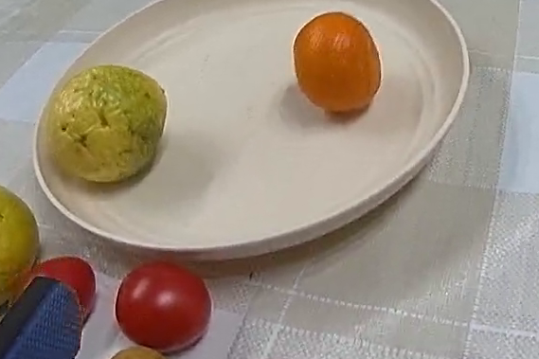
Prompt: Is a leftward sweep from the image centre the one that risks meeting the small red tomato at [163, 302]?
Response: Yes.

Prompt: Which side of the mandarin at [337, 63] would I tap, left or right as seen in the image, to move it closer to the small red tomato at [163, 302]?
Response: Right.

